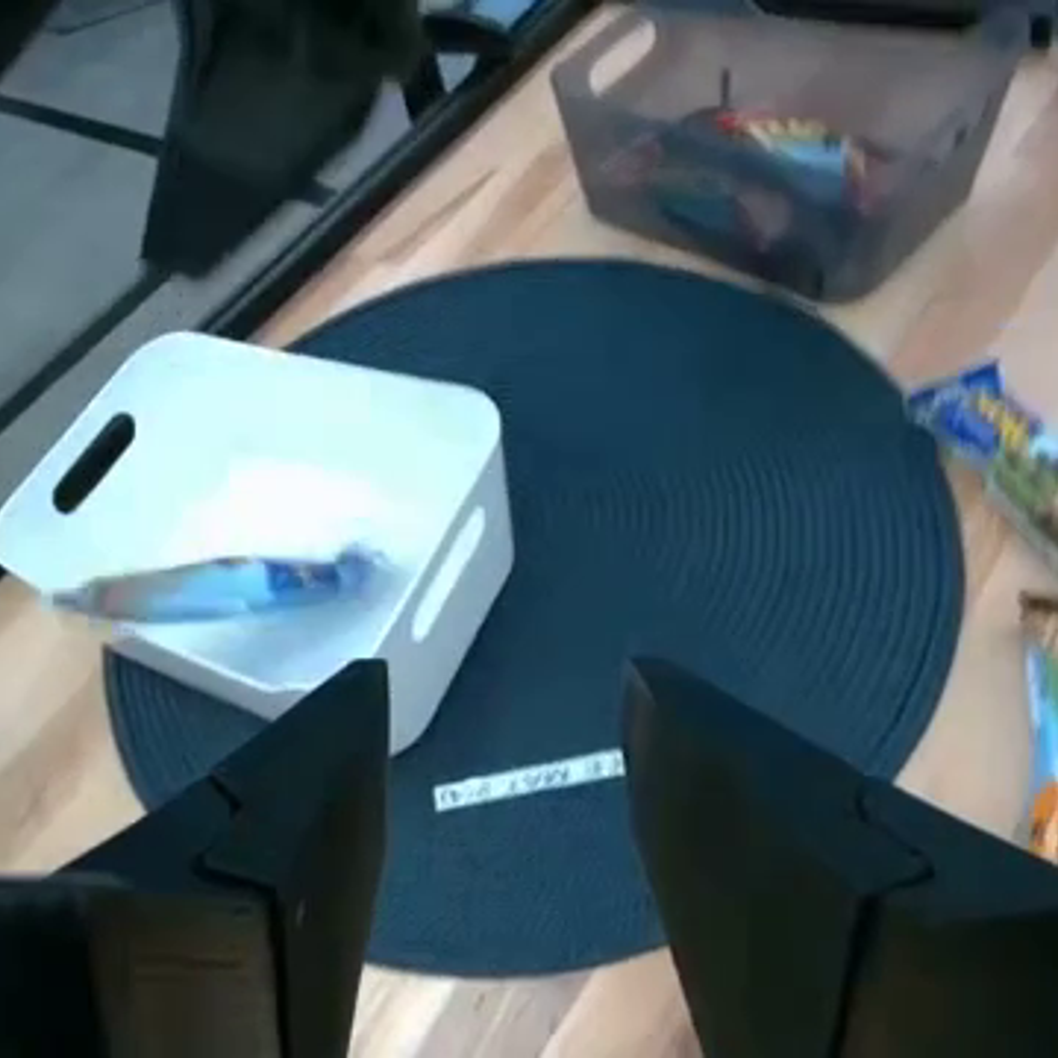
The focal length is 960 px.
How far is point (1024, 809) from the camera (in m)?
0.32
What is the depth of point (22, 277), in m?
2.27
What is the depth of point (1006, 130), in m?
0.51
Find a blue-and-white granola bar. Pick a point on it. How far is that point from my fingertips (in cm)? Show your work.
Where the fingertips would meet: at (512, 705), depth: about 11.0 cm
Blue-and-white granola bar: at (227, 592), depth: about 39.2 cm
Forward = object depth - fingertip depth = 39.2 - 11.0 = 28.2 cm
Right of the fingertips: about -9.1 cm
Down from the fingertips: about 0.3 cm
Distance = sqrt(forward^2 + right^2 + down^2) = sqrt(28.2^2 + (-9.1)^2 + 0.3^2) = 29.6 cm
